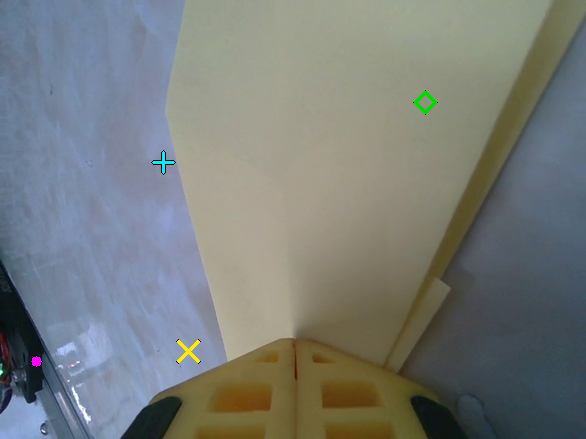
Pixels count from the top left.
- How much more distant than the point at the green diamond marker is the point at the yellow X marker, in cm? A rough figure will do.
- 7 cm.
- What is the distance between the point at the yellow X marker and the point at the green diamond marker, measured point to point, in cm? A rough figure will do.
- 12 cm.
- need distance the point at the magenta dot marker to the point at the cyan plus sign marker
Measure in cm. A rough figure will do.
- 27 cm.
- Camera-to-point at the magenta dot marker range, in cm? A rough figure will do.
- 29 cm.
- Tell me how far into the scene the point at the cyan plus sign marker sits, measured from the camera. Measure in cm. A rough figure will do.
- 13 cm.
